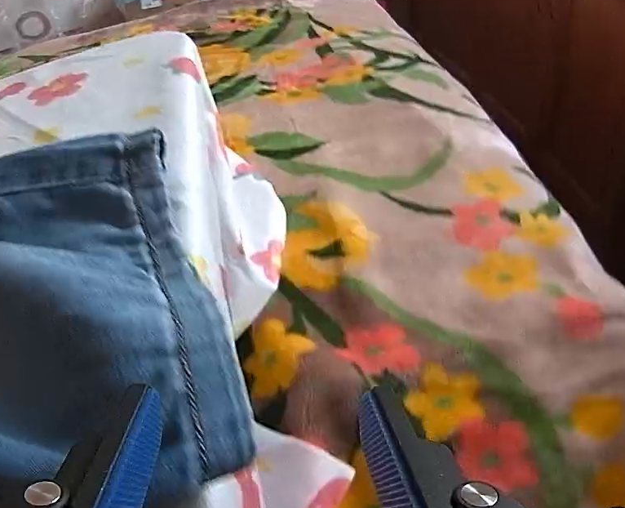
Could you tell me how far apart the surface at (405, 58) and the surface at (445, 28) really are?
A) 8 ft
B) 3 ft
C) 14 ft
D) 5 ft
B
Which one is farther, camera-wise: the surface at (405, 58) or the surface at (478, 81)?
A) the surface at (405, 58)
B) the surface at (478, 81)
B
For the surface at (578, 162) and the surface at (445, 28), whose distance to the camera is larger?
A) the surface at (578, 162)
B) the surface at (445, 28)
B
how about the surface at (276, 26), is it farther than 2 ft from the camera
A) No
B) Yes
B
